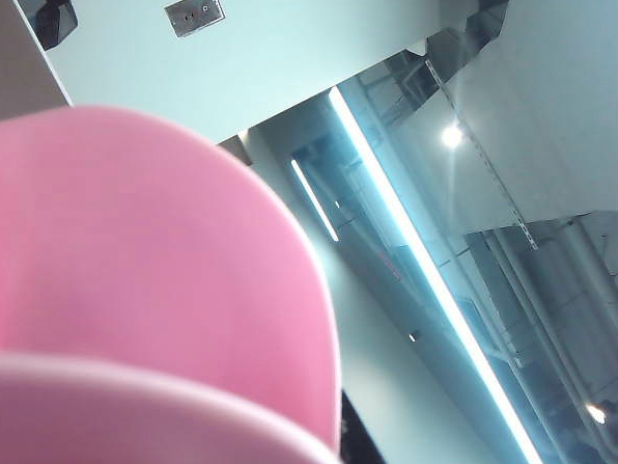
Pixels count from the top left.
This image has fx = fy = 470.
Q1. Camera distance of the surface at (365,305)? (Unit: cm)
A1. 511.8

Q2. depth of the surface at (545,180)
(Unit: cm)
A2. 262.4

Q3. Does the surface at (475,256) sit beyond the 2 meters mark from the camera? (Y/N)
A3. Y

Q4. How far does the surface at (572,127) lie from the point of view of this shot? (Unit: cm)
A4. 229.3

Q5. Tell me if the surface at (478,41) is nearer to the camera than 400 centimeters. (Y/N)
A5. Y

